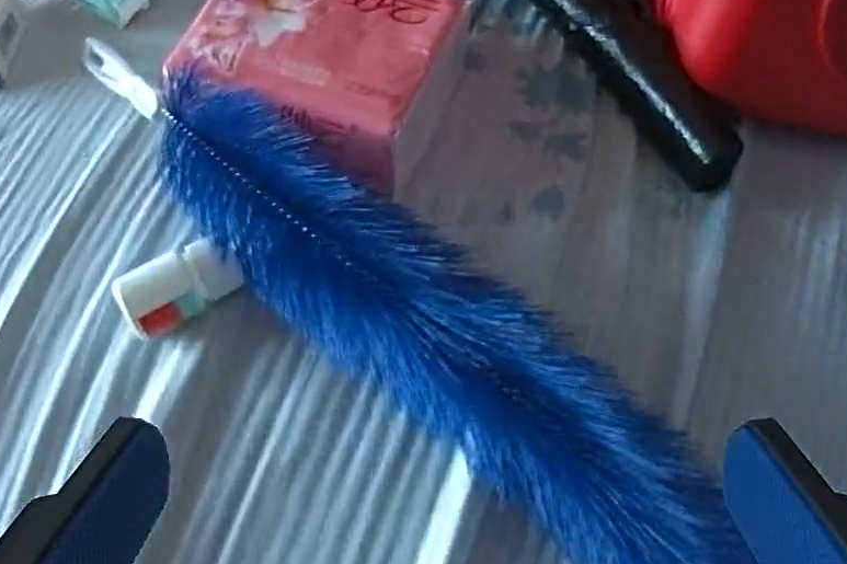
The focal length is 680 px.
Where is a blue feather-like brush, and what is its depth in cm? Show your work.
Location: (347, 266)
Edge pixels: (409, 415), (519, 294)
Apparent span = sqrt((519 - 409)^2 + (415 - 294)^2) = 164 px
Physical span ≈ 6.0 cm
Distance from the camera = focal length * physical span / apparent span = 680 * 6.0 / 164 = 24.9 cm
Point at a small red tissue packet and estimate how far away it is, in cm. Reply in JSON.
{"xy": [359, 54], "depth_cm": 27.4}
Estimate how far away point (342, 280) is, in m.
0.251
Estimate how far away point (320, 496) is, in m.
0.231
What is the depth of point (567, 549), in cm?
21.9
